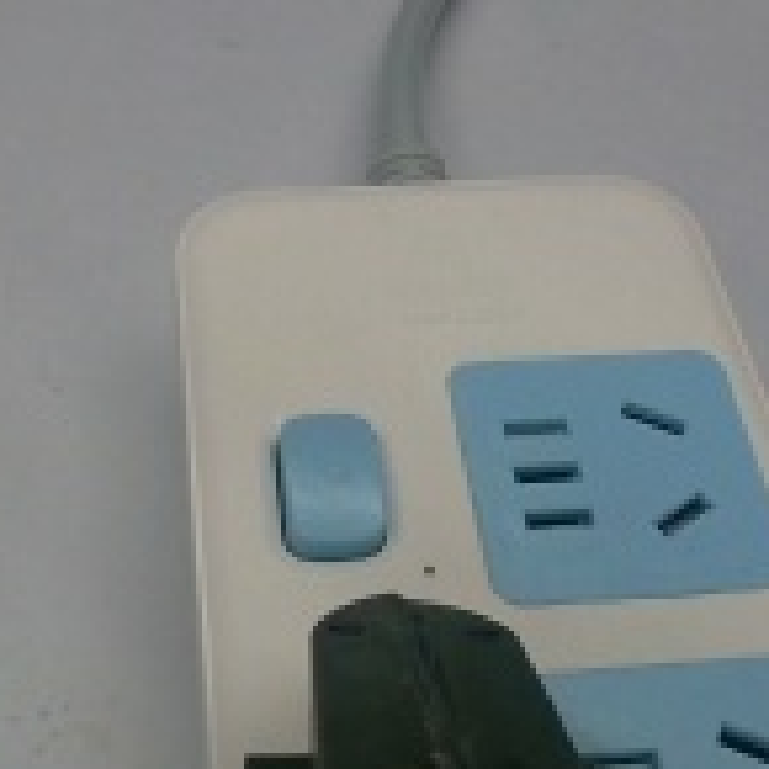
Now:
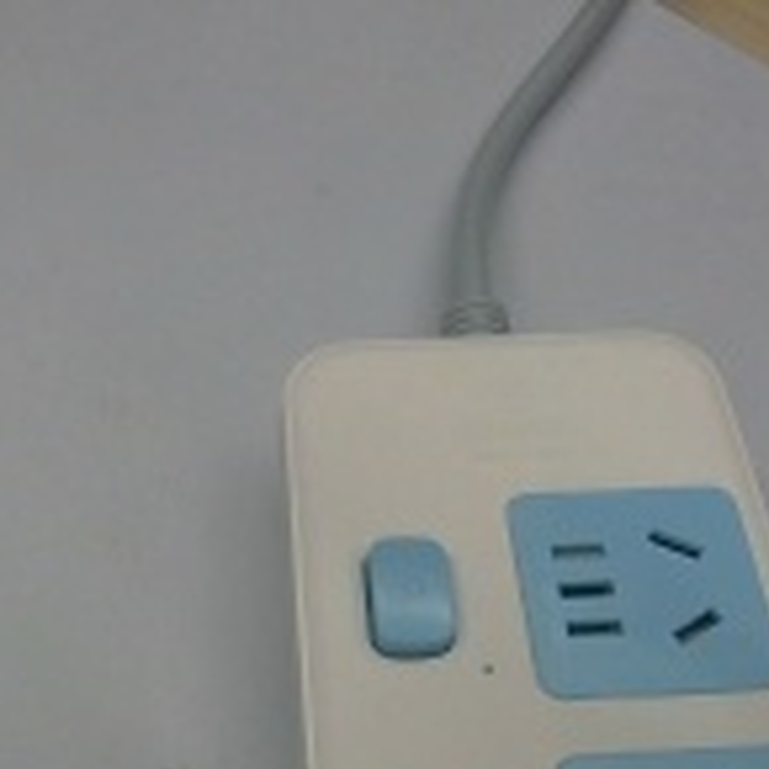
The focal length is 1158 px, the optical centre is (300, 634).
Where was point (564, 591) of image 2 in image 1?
[520, 476]
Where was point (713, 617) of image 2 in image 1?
[701, 505]
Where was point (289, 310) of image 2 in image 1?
[190, 177]
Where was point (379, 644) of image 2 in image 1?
[292, 542]
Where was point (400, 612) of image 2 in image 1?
[319, 504]
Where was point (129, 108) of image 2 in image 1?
out of view
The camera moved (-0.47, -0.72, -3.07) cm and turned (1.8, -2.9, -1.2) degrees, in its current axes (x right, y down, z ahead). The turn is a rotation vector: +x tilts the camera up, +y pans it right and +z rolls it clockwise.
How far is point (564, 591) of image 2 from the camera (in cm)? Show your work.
In image 1: (520, 476)
Lens distortion: small
Without the rotation = (520, 476) rotated by (-1.8, 2.9, 1.2) degrees = (583, 517)
Disparity in y = 517 - 591 = -74 px
Pixels from centre = 517 - 634 = -117 px
Depth = (focal length · move down - pixels from centre · move ahead) / disparity = (1158 · (-0.72) - (-117) · (-3.07)) / (-74) = (-833.76 - 359.19) / (-74) = -1192.95 / (-74) = 16.1 cm
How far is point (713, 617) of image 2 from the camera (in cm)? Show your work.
In image 1: (701, 505)
Lens distortion: small
Without the rotation = (701, 505) rotated by (-1.8, 2.9, 1.2) degrees = (769, 549)
Disparity in y = 549 - 617 = -68 px
Pixels from centre = 549 - 634 = -85 px
Depth = (focal length · move down - pixels from centre · move ahead) / disparity = (1158 · (-0.72) - (-85) · (-3.07)) / (-68) = (-833.76 - 260.95) / (-68) = -1094.71 / (-68) = 16.1 cm
